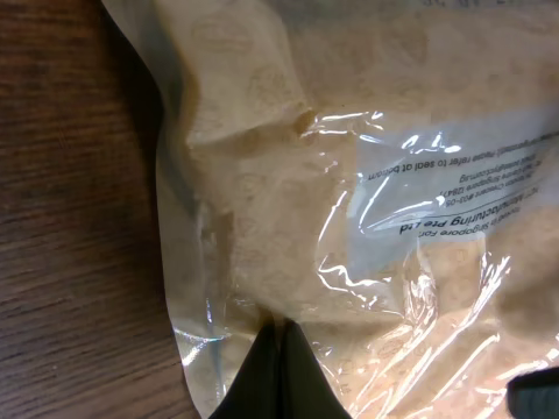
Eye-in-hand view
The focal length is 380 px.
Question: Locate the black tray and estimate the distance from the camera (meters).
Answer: This photo doesn't show any black tray.

Question: Find the white printed label and give the pixel.
Answer: (x=481, y=175)

Question: From where this photo was taken, how far away is the spot at pixel (x=386, y=134)?
Answer: The camera is 0.094 metres from the spot at pixel (x=386, y=134).

Question: Tell me how far it is between the spot at pixel (x=59, y=338) and the spot at pixel (x=153, y=192).
Answer: It comes to 0.038 metres.

